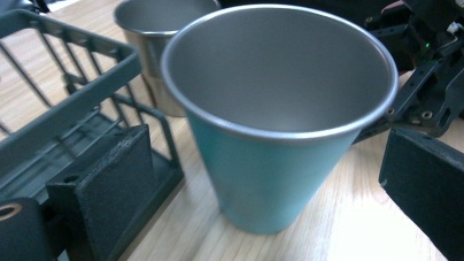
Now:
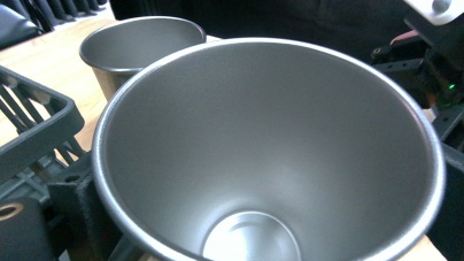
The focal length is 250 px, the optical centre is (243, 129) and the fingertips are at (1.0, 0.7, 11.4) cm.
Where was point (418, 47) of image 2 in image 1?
[405, 15]
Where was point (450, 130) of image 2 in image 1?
[424, 80]
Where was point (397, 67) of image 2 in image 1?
[386, 32]
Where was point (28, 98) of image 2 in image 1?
[92, 52]
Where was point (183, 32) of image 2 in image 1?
[198, 3]
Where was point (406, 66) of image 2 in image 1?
[393, 31]
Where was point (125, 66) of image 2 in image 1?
[152, 29]
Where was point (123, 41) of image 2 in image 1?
[149, 9]
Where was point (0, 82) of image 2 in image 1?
[66, 40]
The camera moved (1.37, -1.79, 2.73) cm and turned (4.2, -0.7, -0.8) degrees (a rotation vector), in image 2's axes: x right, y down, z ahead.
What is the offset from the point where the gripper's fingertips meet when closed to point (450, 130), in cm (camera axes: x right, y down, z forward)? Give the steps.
Match in image 1: (424, 80)
Lens distortion: small
Corrected for the turn = (424, 80) rotated by (-4.2, 0.7, 0.8) degrees = (427, 101)
Parallax in y = 101 - 130 = -29 px
Pixels from centre = 101 - 129 = -28 px
Depth = (focal length * move down - pixels from centre * move ahead) / parallax = (250 * (-1.79) - (-28) * 2.73) / (-29) = (-447.5 - (-76.44)) / (-29) = -371.06 / (-29) = 12.8 cm
Right of the camera = (x - centre x) * depth / focal length = (450 - 243) * 12.8 / 250 = 10.6 cm
Down from the camera = (y - centre y) * depth / focal length = (130 - 129) * 12.8 / 250 = 0.1 cm
Offset = (right, down, depth) - fingertips = (10.6, 0.1, 12.8) - (1.0, 0.7, 11.4) = (9.6, -0.6, 1.4) cm
Between the fingers? no
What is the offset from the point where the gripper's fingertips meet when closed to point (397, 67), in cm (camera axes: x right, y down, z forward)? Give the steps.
Match in image 1: (386, 32)
Lens distortion: small
Corrected for the turn = (386, 32) rotated by (-4.2, 0.7, 0.8) degrees = (388, 54)
Parallax in y = 54 - 67 = -13 px
Pixels from centre = 54 - 129 = -75 px
Depth = (focal length * move down - pixels from centre * move ahead) / parallax = (250 * (-1.79) - (-75) * 2.73) / (-13) = (-447.5 - (-204.75)) / (-13) = -242.75 / (-13) = 18.7 cm
Right of the camera: about 11.7 cm
Down from the camera: about -4.7 cm
Offset = (right, down, depth) - fingertips = (11.7, -4.7, 18.7) - (1.0, 0.7, 11.4) = (10.7, -5.4, 7.3) cm
Between the fingers? no
